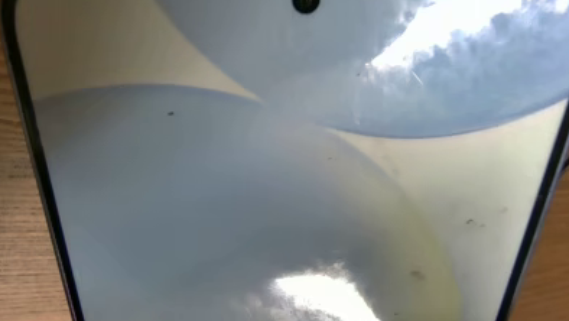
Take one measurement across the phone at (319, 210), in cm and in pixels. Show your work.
Real span ≈ 7.7 cm
Edges: (45, 210), (543, 210)
Span in pixels = 543 − 45 = 498 px
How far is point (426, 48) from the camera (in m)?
0.060
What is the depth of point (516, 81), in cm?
6.3
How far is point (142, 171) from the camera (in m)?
0.068
